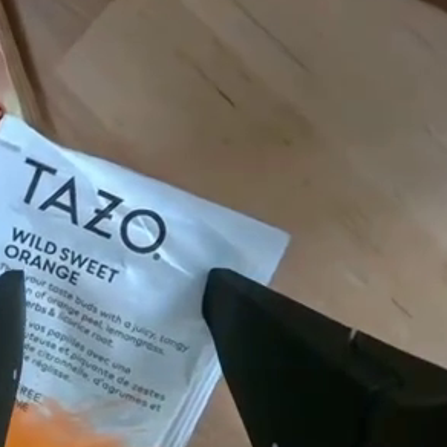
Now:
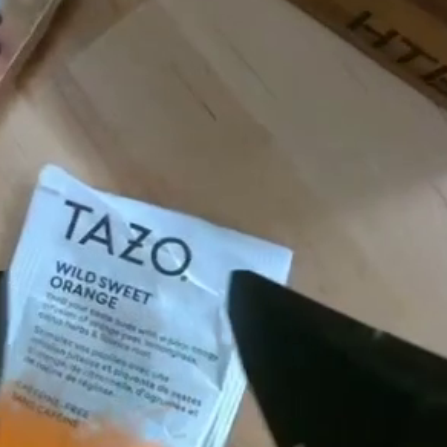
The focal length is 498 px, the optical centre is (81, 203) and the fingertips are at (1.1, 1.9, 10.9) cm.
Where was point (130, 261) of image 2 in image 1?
[97, 233]
